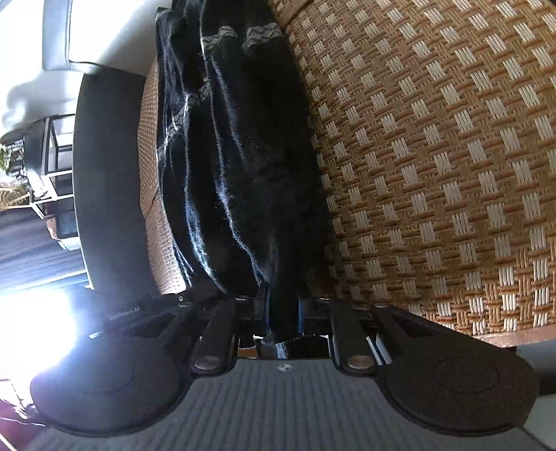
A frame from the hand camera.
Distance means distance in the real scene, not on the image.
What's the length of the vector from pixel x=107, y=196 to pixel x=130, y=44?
I get 46.0 cm.
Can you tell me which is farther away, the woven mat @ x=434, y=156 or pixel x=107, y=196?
Pixel x=107, y=196 sits farther back.
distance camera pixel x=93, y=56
48.1 cm, roughly.
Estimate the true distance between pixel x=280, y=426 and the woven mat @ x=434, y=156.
The distance is about 12.4 cm.
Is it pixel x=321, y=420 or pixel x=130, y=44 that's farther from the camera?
My answer is pixel x=130, y=44.
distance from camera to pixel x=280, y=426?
3.9 cm.
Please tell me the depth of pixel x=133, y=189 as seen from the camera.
I'd say 68.1 cm.
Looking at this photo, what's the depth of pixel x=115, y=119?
Pixel x=115, y=119 sits about 64.3 cm away.
